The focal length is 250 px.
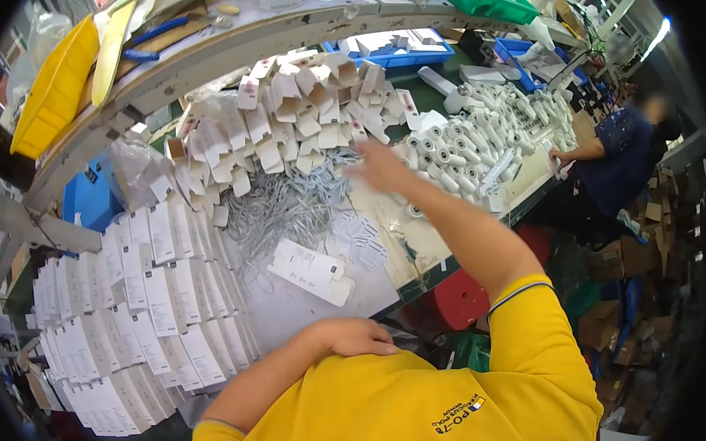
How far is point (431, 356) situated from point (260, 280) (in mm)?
463

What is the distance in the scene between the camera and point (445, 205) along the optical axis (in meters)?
0.359

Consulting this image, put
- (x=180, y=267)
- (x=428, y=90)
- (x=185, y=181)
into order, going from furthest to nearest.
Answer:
(x=428, y=90), (x=185, y=181), (x=180, y=267)

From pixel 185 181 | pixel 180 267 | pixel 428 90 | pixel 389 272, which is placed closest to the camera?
pixel 180 267

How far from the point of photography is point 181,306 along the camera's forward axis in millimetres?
350

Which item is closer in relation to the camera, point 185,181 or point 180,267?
point 180,267

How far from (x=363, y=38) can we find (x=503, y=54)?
901mm

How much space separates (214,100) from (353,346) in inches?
29.57

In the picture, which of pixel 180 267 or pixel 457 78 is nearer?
pixel 180 267

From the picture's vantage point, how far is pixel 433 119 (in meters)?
0.776

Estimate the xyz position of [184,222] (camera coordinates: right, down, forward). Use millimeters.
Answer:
(-348, 6, 427)

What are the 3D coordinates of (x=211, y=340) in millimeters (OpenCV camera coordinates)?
(-261, 227, 369)

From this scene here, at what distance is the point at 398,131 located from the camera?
77.9 cm

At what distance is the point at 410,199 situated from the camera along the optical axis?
39.7 centimetres

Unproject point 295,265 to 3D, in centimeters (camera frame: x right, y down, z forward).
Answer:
(-13.7, 10.8, 57.7)

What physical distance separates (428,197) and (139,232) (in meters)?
0.559

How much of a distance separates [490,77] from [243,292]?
1.336 meters

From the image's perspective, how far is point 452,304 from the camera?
0.959 m

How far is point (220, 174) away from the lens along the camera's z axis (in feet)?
1.663

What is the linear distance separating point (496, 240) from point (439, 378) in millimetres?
194

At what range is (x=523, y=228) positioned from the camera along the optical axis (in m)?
1.052

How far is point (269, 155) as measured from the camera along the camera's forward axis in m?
0.553
